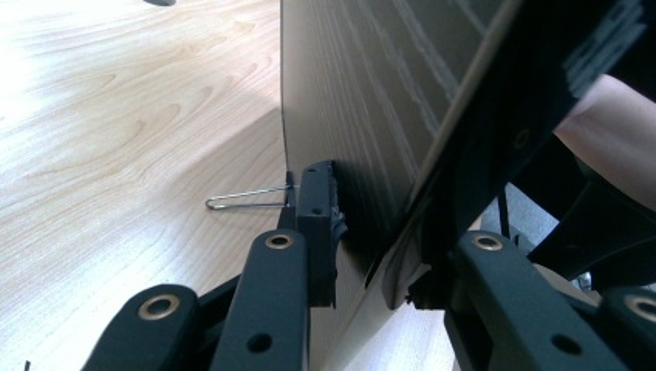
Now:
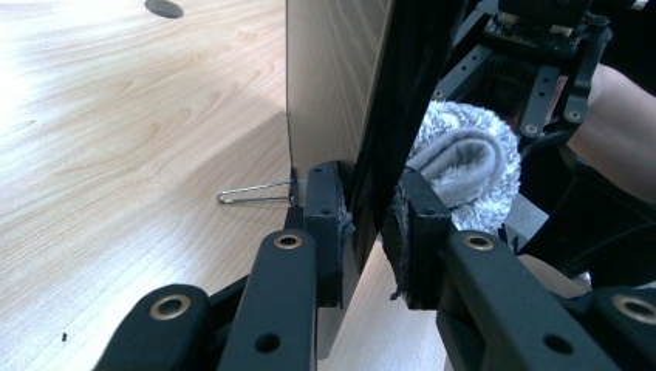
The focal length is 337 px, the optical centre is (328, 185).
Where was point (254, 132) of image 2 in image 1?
[248, 130]
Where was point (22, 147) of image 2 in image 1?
out of view
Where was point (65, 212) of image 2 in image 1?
[36, 220]
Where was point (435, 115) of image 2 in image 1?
moved
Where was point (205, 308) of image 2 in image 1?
on the gripper
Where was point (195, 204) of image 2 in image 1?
[182, 211]
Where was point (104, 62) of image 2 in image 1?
[86, 53]
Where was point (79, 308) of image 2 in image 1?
[46, 331]
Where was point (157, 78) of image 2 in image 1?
[144, 70]
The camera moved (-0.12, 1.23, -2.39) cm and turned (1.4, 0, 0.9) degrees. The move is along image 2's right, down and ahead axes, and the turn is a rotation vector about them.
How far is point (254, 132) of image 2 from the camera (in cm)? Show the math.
Same point in image 1: (248, 130)
Lens distortion: small
With the camera's turn undone = (248, 130) rotated by (-1.4, 0, -0.9) degrees = (248, 140)
Shift in y = 140 − 132 = 8 px, too small to triangulate
Estimated depth ≈ 38.1 cm
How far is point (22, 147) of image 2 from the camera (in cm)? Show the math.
Same point in image 1: out of view, so can't triangulate
Estimated depth ≈ 26.6 cm
